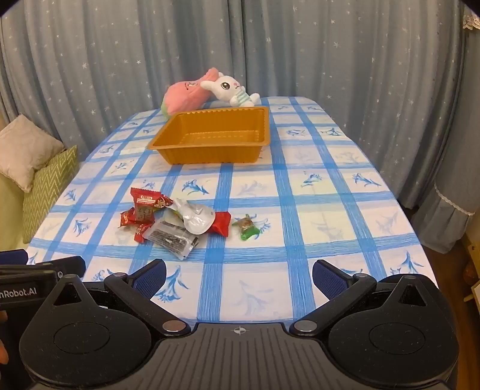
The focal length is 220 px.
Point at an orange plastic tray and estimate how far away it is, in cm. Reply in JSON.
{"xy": [219, 134], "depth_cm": 60.0}
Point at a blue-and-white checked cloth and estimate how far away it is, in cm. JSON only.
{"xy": [315, 198], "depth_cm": 38.8}
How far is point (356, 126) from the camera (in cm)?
101.5
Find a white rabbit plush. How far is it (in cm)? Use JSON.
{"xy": [227, 90], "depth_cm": 64.0}
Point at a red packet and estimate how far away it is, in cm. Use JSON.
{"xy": [220, 225], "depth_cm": 33.8}
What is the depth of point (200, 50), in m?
0.818
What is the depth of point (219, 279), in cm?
28.8
